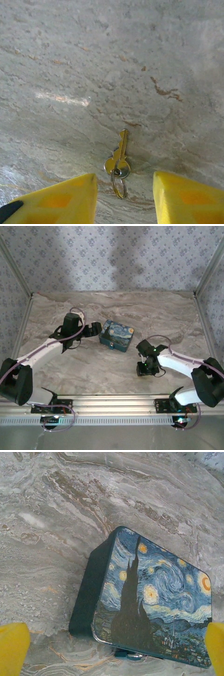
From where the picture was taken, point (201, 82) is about 0.069 meters away.
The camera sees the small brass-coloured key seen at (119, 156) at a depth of 0.093 meters.
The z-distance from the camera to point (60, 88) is 0.084 meters.
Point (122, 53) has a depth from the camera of 0.071 meters.
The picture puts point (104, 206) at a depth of 0.113 meters.
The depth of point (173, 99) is 0.074 meters.
